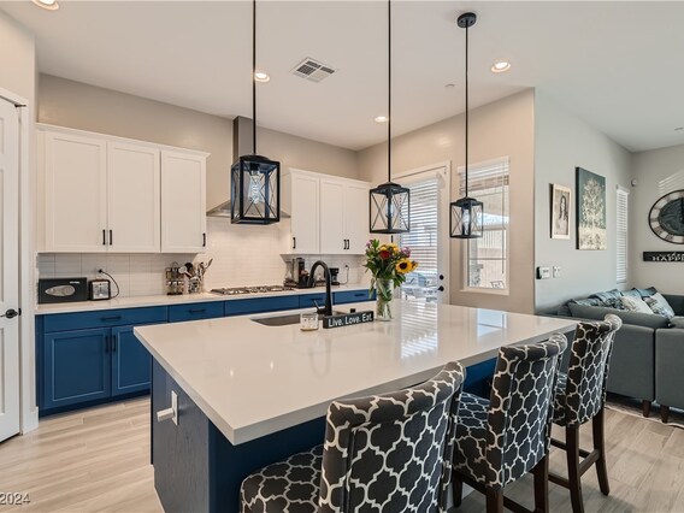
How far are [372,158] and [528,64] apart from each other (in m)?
2.69

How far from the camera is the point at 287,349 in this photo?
1.58 m

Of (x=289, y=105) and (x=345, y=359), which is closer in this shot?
(x=345, y=359)

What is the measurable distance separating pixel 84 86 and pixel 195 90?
3.35 feet

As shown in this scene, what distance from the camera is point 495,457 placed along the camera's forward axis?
1344 millimetres

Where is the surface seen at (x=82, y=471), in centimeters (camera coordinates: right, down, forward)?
(-161, 133, 229)

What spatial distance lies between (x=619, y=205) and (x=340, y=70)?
16.4 feet

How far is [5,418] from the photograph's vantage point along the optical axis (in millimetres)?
2623

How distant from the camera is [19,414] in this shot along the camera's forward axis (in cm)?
272

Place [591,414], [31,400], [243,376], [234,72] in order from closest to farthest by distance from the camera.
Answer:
[243,376] < [591,414] < [31,400] < [234,72]

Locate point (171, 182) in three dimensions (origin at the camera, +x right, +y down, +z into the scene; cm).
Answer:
(-175, -76, 380)

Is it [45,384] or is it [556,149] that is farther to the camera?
[556,149]

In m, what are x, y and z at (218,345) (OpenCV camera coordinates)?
(-0.56, 0.40, 1.66)

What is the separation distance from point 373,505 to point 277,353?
0.74 metres

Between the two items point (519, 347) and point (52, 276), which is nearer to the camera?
point (519, 347)

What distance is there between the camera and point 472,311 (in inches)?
106

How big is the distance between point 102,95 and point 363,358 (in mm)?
3888

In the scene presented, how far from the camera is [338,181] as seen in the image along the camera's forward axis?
17.0ft

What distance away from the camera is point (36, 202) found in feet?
10.2

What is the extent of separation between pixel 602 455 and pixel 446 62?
122 inches

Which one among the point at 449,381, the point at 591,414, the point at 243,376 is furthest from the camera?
the point at 591,414

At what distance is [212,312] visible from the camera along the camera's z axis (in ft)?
12.3

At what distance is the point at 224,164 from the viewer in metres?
4.49
